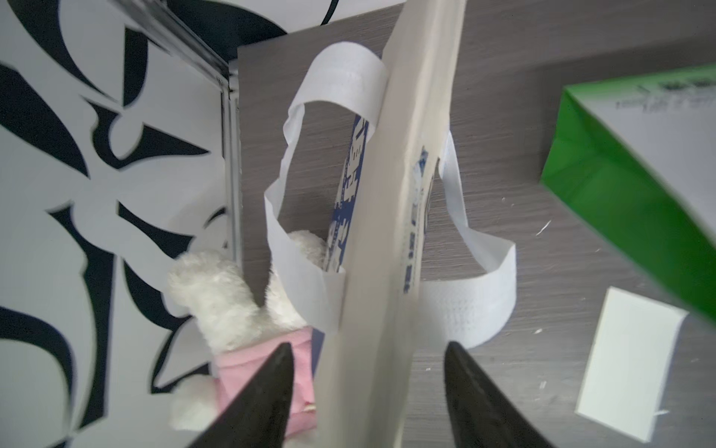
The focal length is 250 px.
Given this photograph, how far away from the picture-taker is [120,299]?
0.288m

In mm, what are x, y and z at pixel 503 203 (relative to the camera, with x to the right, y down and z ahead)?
(175, -14, 318)

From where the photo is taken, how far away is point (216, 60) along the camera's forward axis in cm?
43.3

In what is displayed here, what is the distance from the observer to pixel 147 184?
0.331m

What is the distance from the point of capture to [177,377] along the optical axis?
34.1 centimetres

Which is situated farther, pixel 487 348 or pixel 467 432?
pixel 487 348

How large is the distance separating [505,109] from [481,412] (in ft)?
1.162

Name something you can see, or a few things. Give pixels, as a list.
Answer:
- cream paper band [390,232]

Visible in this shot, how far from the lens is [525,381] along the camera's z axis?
29.5 cm

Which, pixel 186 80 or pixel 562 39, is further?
pixel 186 80

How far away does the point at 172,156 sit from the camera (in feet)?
1.217

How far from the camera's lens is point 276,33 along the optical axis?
0.407 meters

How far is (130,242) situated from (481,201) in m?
0.437

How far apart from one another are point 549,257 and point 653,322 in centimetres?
11.7

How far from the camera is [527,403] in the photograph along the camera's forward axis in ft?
0.960

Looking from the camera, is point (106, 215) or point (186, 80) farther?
point (186, 80)

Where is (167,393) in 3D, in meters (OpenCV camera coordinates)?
(-0.257, 0.217, 0.326)

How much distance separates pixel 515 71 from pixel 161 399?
1.991 feet
